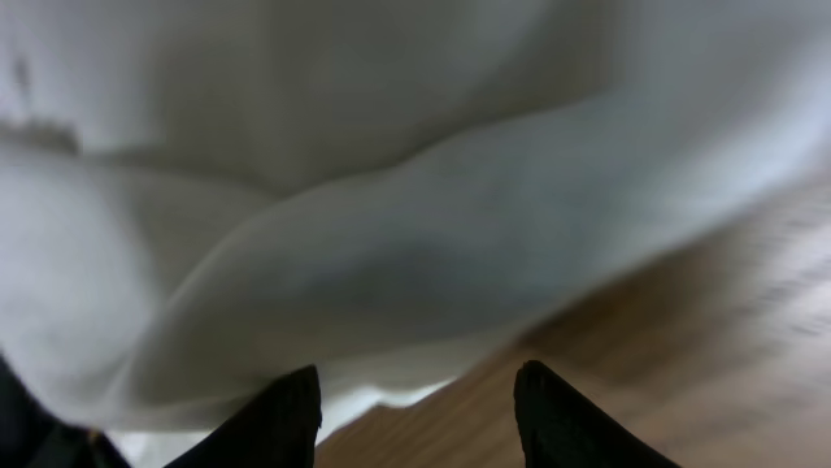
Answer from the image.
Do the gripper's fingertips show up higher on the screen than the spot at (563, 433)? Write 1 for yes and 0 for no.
1.
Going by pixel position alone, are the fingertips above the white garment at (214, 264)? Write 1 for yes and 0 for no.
0.
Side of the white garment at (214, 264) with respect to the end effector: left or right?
Left.
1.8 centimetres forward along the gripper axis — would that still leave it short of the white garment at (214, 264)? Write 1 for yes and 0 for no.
1
